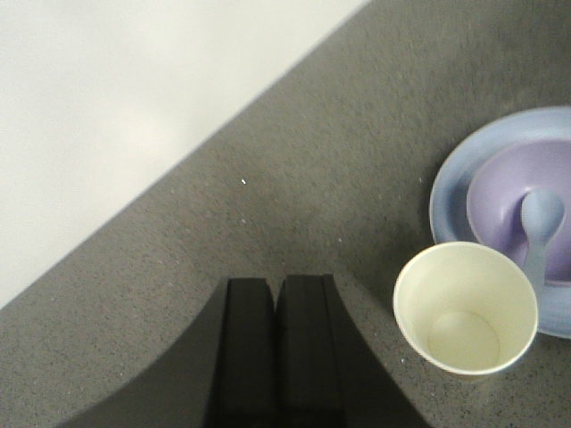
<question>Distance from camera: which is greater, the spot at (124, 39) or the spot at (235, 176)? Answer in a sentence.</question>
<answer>In terms of distance to the camera, between the spot at (124, 39) and the spot at (235, 176) the larger belongs to the spot at (235, 176).</answer>
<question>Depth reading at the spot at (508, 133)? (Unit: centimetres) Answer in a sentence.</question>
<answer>From where the picture was taken, the spot at (508, 133) is about 45.8 cm away.</answer>
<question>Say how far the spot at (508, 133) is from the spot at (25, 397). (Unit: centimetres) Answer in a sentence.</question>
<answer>Taking depth into account, the spot at (508, 133) and the spot at (25, 397) are 63.1 cm apart.</answer>
